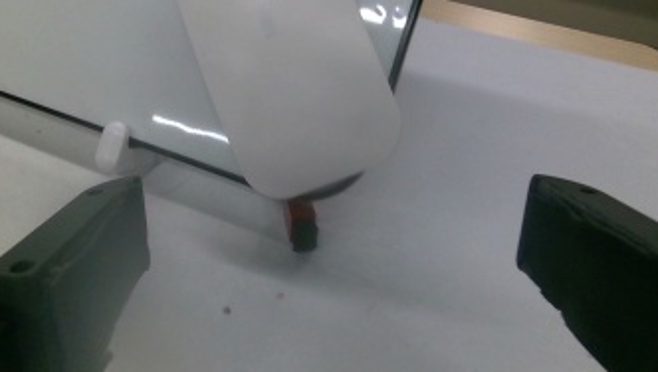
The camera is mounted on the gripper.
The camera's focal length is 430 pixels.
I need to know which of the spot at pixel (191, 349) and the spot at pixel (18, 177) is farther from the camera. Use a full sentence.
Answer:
As for the spot at pixel (191, 349) and the spot at pixel (18, 177), the farther away is the spot at pixel (18, 177).
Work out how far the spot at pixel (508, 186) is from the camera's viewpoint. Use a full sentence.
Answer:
The spot at pixel (508, 186) appears at a camera distance of 0.238 metres.
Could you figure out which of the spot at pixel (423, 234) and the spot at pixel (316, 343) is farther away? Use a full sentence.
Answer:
From the camera's viewpoint, the farther of the spot at pixel (423, 234) and the spot at pixel (316, 343) is the spot at pixel (423, 234).
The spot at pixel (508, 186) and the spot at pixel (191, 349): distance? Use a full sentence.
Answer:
The distance from the spot at pixel (508, 186) to the spot at pixel (191, 349) is 0.177 metres.
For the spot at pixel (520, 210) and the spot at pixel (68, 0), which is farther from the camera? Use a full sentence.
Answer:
Of the spot at pixel (520, 210) and the spot at pixel (68, 0), the one sitting further away is the spot at pixel (520, 210).
